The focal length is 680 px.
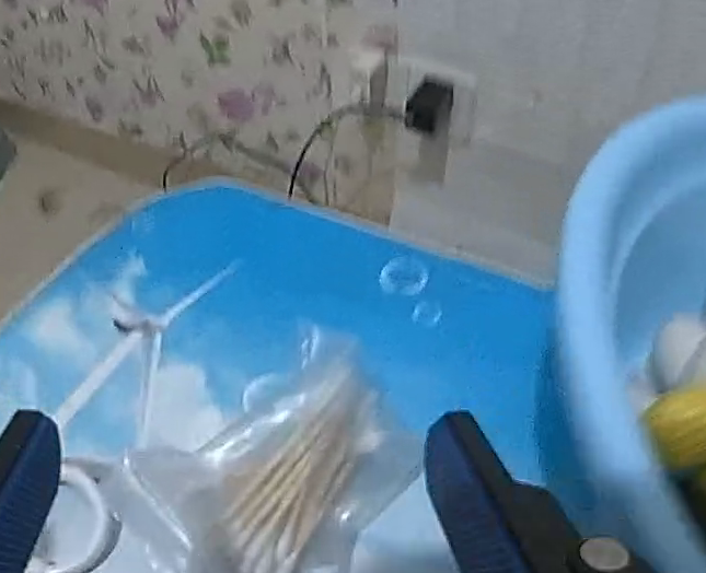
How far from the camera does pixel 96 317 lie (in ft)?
0.892

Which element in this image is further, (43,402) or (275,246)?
(275,246)

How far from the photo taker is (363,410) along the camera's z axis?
0.215 metres

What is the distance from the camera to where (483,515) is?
0.310 feet

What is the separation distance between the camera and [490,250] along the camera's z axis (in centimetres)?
94.2

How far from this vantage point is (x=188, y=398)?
0.245 meters

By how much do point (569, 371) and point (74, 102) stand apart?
122.7 centimetres

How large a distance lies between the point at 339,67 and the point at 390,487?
0.721m

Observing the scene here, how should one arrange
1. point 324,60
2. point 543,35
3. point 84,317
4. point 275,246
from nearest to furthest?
point 84,317, point 275,246, point 543,35, point 324,60

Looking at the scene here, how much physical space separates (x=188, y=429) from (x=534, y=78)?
2.083ft

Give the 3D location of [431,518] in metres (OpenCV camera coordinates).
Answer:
(0.028, 0.077, 0.214)

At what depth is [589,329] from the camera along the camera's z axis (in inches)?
5.76

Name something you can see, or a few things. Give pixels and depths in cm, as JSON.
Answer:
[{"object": "round light-blue plastic basin", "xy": [602, 316], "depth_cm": 14.9}]

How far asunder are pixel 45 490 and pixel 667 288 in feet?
0.733

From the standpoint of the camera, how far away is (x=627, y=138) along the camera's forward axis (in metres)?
0.203

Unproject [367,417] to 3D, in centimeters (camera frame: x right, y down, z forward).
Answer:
(0.5, 4.2, 21.5)

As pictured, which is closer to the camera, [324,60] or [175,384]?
[175,384]

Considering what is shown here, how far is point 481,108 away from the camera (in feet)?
2.609
